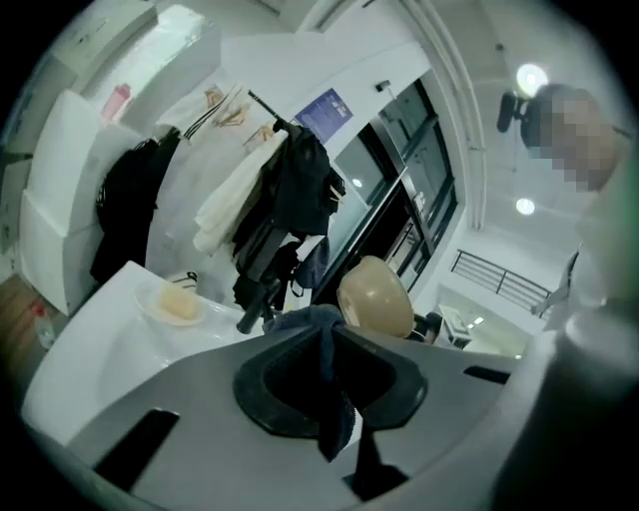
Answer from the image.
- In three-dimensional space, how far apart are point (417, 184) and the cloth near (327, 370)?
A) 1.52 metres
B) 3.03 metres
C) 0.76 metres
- B
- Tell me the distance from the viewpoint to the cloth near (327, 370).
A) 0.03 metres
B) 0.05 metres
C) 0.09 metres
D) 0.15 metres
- C
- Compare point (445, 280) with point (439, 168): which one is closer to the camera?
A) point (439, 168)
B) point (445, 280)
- A
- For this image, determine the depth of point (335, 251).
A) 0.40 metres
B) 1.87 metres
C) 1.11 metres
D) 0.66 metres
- B
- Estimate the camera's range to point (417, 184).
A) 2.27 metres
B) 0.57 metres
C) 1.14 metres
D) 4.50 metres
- A
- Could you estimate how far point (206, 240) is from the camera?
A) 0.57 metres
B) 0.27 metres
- A
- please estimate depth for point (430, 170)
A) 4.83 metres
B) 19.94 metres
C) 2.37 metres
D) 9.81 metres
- C
